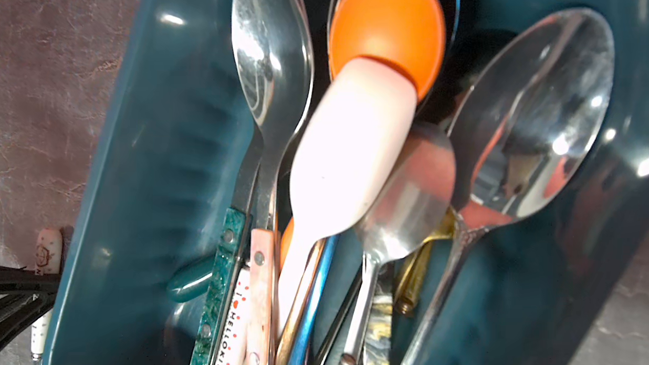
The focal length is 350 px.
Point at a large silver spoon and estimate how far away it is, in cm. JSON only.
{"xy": [532, 108], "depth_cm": 11.1}
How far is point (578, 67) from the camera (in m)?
0.102
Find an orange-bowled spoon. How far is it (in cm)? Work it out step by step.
Pixel: (389, 22)
Edges: (334, 15), (446, 42)
Apparent size = √((446 − 334)² + (42 − 15)²) = 115 px
Physical size ≈ 4.0 cm
Distance from the camera = focal length × physical size / apparent size = 350 × 4.0 / 115 = 12.2 cm
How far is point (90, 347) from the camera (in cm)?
17.2
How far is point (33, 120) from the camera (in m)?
0.240
